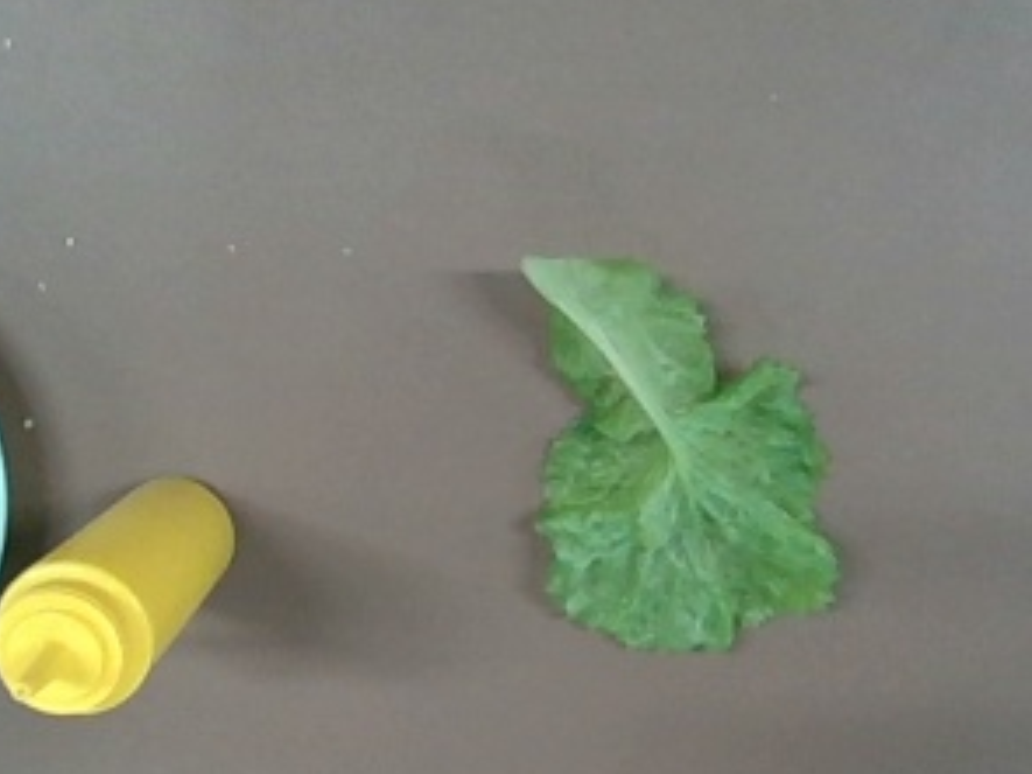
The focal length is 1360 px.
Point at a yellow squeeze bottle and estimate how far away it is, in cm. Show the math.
Pixel: (106, 600)
Endpoints: (14, 582), (84, 715)
Size in the image = √((84 - 14)² + (715 - 582)²) = 150 px
Physical size ≈ 4.4 cm
Depth = focal length · physical size / size in the image = 1360 · 4.4 / 150 = 39.9 cm
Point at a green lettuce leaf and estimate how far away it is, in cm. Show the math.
Pixel: (676, 474)
Endpoints: (673, 284), (693, 648)
Size in the image = √((693 - 673)² + (648 - 284)²) = 365 px
Physical size ≈ 14.2 cm
Depth = focal length · physical size / size in the image = 1360 · 14.2 / 365 = 52.9 cm
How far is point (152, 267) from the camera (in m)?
0.51
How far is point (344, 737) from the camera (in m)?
0.56
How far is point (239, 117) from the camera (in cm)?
49.4
